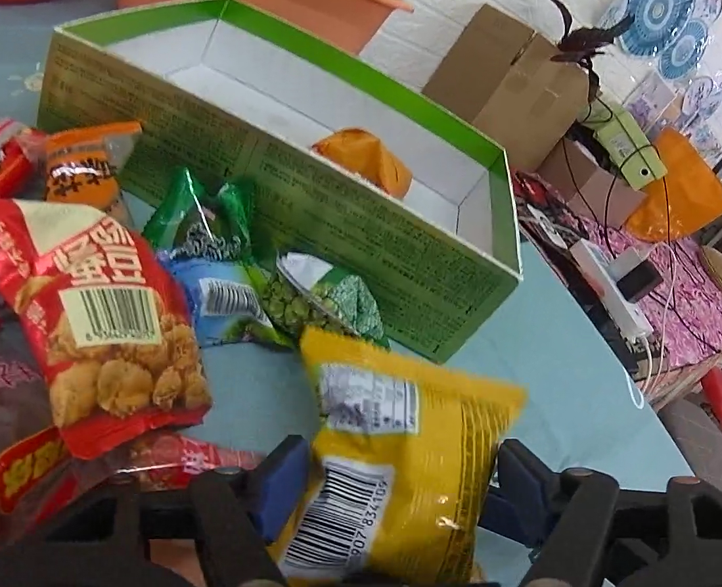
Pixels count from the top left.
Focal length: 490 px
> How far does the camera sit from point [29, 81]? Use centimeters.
26.2 cm
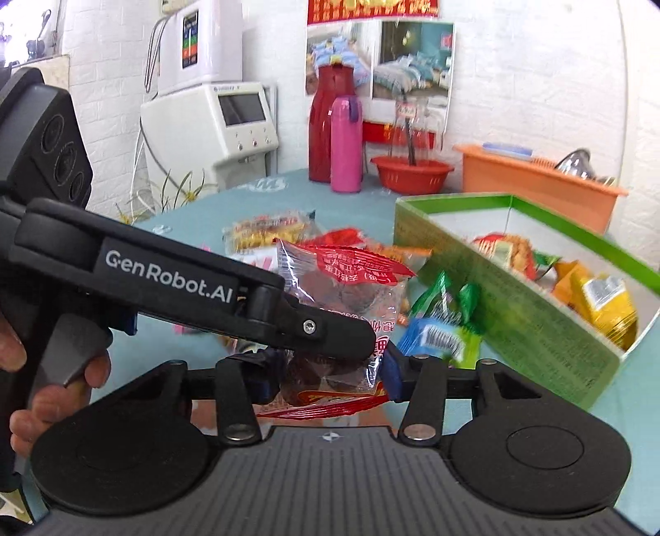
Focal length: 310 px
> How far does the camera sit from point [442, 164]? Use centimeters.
64.2 cm
